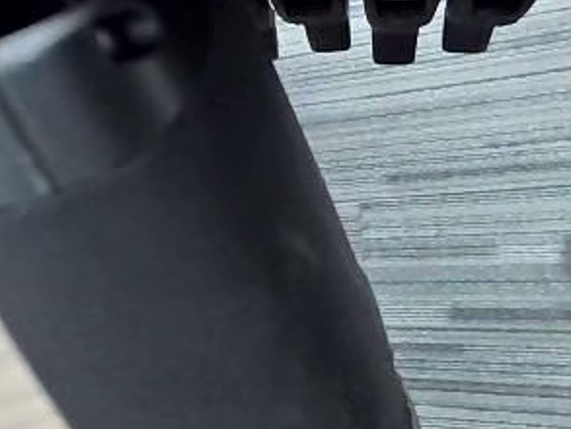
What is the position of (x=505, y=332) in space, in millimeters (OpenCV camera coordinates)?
(221, 118, 588)

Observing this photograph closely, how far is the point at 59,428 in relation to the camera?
1.408 feet

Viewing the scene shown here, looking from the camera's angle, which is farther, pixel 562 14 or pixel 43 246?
pixel 562 14

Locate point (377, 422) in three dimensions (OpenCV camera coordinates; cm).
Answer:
(1.1, 2.5, 7.4)

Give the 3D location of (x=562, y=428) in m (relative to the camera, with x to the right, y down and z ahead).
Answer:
(0.263, 0.201, 0.562)

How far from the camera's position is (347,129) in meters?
0.678

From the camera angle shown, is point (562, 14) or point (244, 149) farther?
point (562, 14)

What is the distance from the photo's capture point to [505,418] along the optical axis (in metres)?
0.587

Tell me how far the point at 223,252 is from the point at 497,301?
0.584m

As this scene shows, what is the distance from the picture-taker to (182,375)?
0.207 ft

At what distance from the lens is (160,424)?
66 millimetres

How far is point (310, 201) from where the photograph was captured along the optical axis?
0.065 metres

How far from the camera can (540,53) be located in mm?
578

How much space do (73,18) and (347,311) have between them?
0.042m

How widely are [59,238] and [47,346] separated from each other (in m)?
0.013

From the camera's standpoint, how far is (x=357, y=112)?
673 millimetres

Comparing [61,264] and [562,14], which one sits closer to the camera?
[61,264]

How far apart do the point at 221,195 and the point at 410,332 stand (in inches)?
23.93

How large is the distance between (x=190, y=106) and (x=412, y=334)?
0.614 m

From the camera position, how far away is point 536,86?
0.579 metres

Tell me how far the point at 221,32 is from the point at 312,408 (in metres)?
0.041
